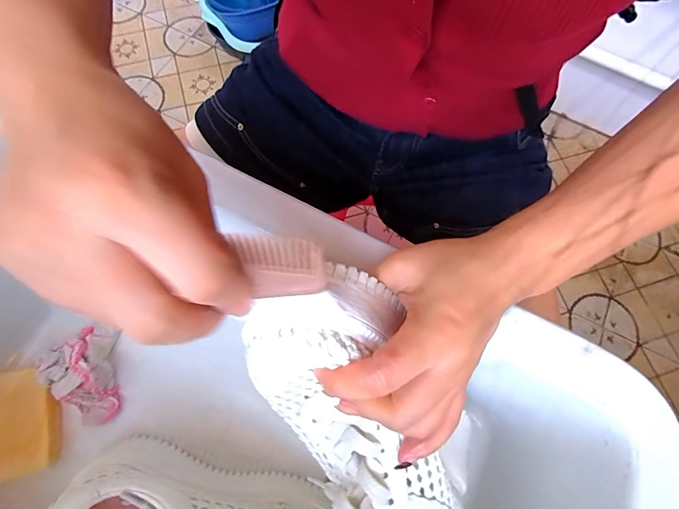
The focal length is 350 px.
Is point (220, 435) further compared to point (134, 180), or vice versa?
point (220, 435)

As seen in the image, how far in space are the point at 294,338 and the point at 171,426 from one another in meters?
0.26

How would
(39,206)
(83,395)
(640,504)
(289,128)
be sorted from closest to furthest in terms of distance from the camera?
(39,206), (640,504), (83,395), (289,128)

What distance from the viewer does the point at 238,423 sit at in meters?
0.37

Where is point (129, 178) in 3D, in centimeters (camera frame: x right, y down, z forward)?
(-6.5, -2.4, 11.0)

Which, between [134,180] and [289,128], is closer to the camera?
[134,180]

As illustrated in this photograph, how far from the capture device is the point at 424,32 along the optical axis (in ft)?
0.73

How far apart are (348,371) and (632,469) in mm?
203

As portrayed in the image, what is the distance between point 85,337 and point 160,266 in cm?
31.7

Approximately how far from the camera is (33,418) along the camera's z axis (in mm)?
335

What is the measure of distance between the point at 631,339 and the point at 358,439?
1043 millimetres

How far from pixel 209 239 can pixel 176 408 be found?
314 millimetres

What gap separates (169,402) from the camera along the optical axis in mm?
362

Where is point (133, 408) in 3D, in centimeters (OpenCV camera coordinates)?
(-20.6, 15.5, 35.5)

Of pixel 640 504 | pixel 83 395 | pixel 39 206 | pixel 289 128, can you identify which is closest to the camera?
pixel 39 206

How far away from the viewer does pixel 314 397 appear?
0.722ft

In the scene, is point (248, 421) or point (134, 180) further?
point (248, 421)

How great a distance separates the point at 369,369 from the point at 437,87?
232 mm

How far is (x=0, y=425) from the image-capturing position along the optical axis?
1.063 ft

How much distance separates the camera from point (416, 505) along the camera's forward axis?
21.8 centimetres

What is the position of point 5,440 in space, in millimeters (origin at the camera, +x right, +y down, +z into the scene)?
(-304, 169, 323)

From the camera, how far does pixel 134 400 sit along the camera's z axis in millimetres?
357

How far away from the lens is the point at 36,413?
0.34 metres
